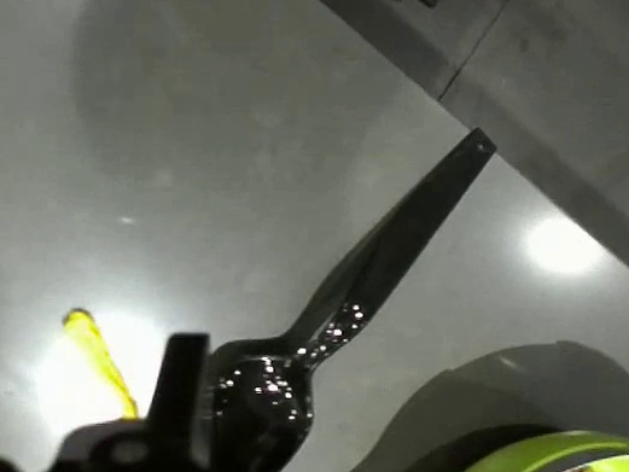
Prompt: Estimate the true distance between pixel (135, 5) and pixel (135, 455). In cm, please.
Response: 32.4cm

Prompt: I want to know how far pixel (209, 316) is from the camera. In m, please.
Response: 0.429m

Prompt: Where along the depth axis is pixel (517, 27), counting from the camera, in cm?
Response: 154.4cm

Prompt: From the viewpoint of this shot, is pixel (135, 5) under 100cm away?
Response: yes

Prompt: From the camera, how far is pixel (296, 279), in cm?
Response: 44.1cm

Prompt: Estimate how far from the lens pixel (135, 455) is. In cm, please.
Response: 11.2cm

